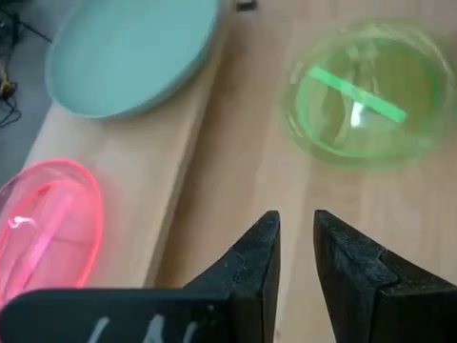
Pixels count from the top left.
### Suppose a toy car drives from the green plate located at x=128, y=51 straight to the photo's right side. Does it have to cross the middle of the photo?
yes

### Which edge of the photo, left or right, is the green plate located at x=128, y=51 farther from?
right

